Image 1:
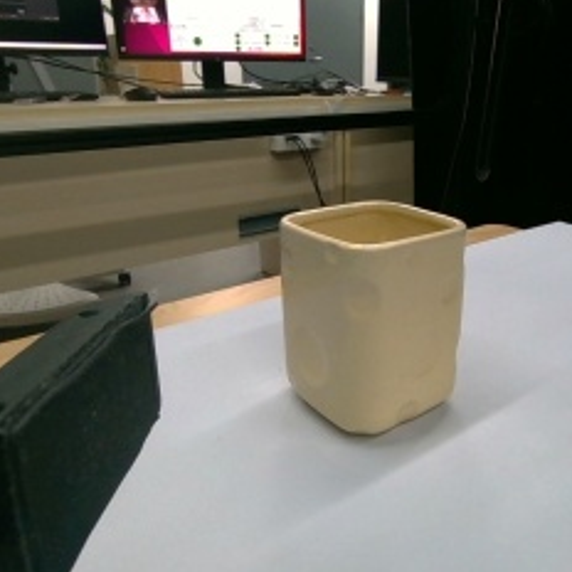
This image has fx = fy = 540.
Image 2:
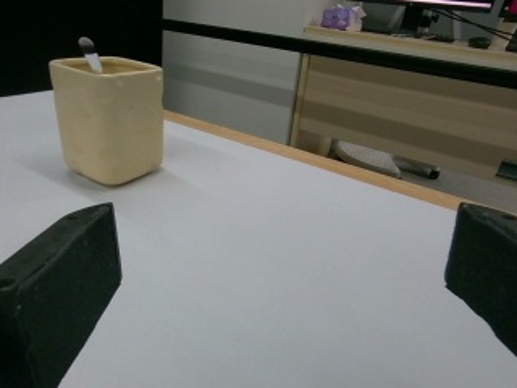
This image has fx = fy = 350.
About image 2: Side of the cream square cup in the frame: left.
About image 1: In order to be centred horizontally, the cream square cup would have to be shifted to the left.
